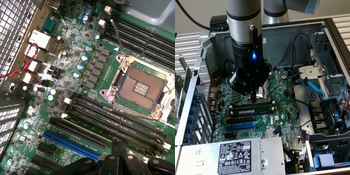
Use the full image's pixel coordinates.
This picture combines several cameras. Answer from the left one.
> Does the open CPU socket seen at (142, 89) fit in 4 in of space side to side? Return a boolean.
True
